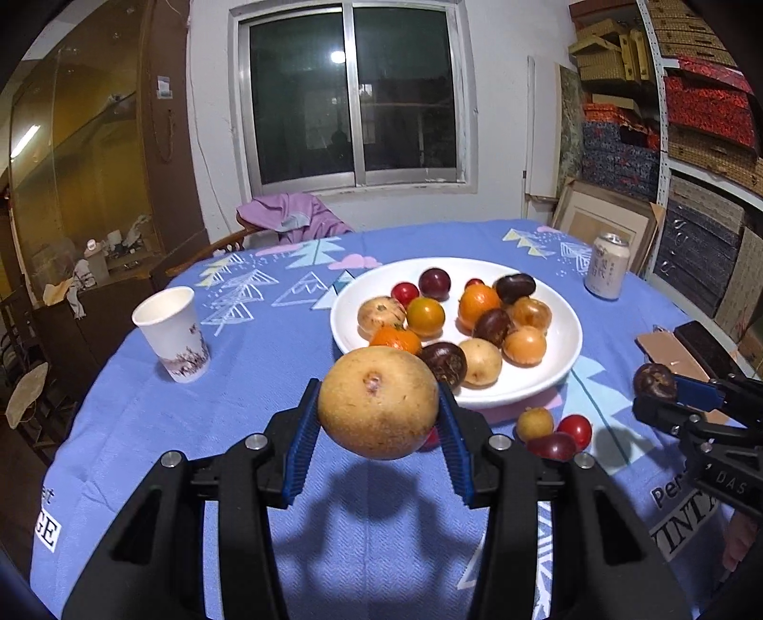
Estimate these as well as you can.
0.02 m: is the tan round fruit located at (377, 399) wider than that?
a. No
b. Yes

b

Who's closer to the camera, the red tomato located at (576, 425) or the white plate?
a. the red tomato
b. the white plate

a

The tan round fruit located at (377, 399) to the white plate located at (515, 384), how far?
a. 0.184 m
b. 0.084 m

a

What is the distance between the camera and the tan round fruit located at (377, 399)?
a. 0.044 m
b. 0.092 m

b

